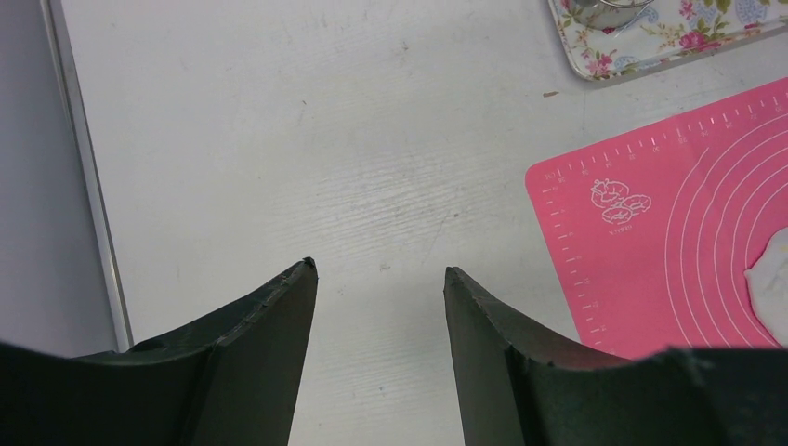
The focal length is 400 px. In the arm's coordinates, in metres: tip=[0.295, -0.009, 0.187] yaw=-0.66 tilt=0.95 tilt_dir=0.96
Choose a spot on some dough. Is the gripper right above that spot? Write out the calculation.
Dough: pixel (767, 276)
Going straight down, the gripper lands at: (401, 262)
Gap right in the picture ≈ 0.276 m
Gap up in the picture ≈ -0.007 m
Picture right, in the arm's axes = (cos(yaw), sin(yaw)) = (cos(-0.66), sin(-0.66)) = (0.790, -0.613)
Picture up, in the arm's axes = (-sin(yaw), cos(yaw)) = (0.613, 0.790)
Move = gap right * picture right + gap up * picture up = 0.276 * (0.790, -0.613) + (-0.007) * (0.613, 0.790) = (0.214, -0.175) m
Target = tip + move = (0.295, -0.009) + (0.214, -0.175) = (0.509, -0.184) m
Distance to move = sqrt(0.214^2 + (-0.175)^2) = 0.276 m
Lined up (within 0.02 m)? 0.276 >= 0.02, so no
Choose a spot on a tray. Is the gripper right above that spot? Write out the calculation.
Tray: pixel (679, 28)
Going straight down, the gripper lands at: (401, 262)
Gap right in the picture ≈ 0.218 m
Gap up in the picture ≈ 0.187 m
Picture right, in the arm's axes = (cos(yaw), sin(yaw)) = (cos(-0.66), sin(-0.66)) = (0.790, -0.613)
Picture up, in the arm's axes = (-sin(yaw), cos(yaw)) = (0.613, 0.790)
Move = gap right * picture right + gap up * picture up = 0.218 * (0.790, -0.613) + 0.187 * (0.613, 0.790) = (0.287, 0.014) m
Target = tip + move = (0.295, -0.009) + (0.287, 0.014) = (0.582, 0.005) m
Distance to move = sqrt(0.287^2 + 0.014^2) = 0.287 m
Lined up (within 0.02 m)? 0.287 >= 0.02, so no
